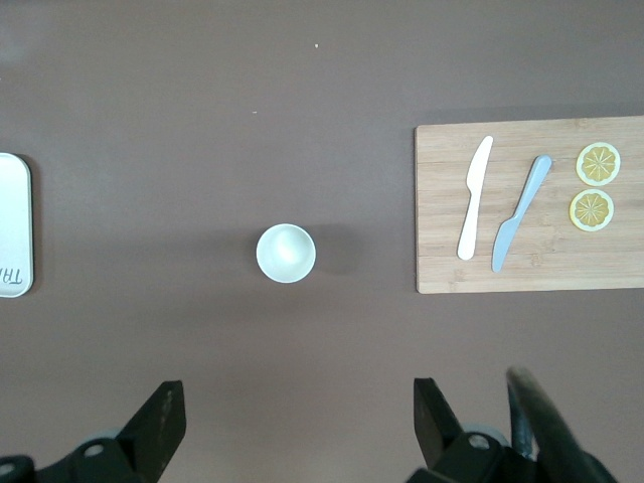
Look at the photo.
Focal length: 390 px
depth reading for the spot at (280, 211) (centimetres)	57.2
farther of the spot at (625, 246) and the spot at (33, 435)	spot at (33, 435)
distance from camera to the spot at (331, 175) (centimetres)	56.2
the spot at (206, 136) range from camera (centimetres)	56.5
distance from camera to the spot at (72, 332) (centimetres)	61.0
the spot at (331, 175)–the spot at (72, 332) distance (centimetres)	47.5
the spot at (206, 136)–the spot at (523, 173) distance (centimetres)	45.1
